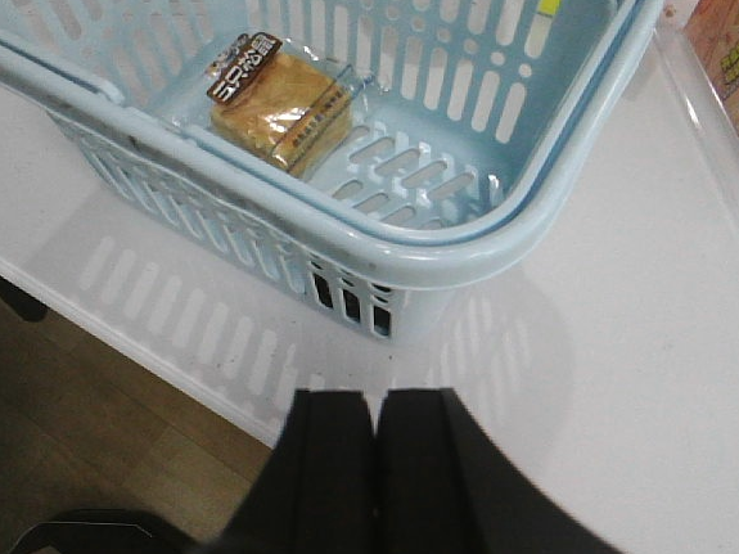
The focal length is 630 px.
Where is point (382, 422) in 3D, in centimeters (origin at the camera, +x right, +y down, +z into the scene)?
(0.2, 2.4, 10.6)

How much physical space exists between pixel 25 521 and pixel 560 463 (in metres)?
1.04

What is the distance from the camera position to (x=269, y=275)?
0.40 metres

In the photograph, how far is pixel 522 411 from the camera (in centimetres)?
39.0

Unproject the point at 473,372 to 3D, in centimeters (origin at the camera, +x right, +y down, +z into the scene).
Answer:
(6.5, 6.0, 40.0)

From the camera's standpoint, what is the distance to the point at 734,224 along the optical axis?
45.2 cm

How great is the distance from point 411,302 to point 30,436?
1.09m

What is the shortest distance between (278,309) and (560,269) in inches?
7.59

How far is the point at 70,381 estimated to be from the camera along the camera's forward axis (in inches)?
47.14

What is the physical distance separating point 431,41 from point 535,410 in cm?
24.3

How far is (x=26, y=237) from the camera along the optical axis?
1.430 feet

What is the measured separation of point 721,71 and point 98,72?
44.8 centimetres

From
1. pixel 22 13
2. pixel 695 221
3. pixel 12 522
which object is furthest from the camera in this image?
pixel 12 522

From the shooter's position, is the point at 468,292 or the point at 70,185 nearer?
the point at 468,292

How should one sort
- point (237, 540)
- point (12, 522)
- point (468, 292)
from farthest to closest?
point (12, 522), point (468, 292), point (237, 540)

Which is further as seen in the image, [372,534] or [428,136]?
[428,136]

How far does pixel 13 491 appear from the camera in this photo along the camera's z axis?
1.11 meters

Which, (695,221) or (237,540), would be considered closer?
(237,540)

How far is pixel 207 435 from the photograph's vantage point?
1.16 metres

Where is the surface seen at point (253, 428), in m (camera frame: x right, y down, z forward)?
(-0.070, 0.091, 0.383)

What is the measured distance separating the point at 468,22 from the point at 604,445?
0.874 ft

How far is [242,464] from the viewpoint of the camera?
1.14m

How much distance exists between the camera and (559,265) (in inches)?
17.08
